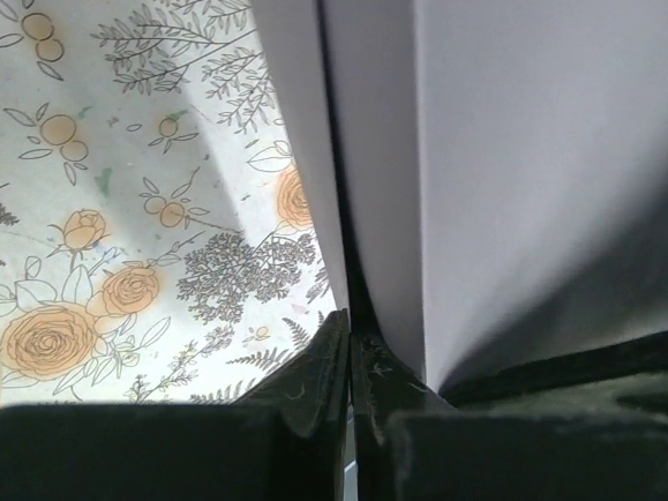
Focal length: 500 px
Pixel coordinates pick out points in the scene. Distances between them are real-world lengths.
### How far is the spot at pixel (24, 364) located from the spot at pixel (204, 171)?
Estimated: 121 millimetres.

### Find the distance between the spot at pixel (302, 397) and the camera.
I'd estimate 82 millimetres.

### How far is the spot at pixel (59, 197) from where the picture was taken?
About 210 millimetres from the camera.

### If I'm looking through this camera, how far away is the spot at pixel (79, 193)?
Estimated at 213 millimetres.

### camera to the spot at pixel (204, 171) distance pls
Around 243 millimetres.

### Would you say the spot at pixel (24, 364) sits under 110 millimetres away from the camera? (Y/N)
N.

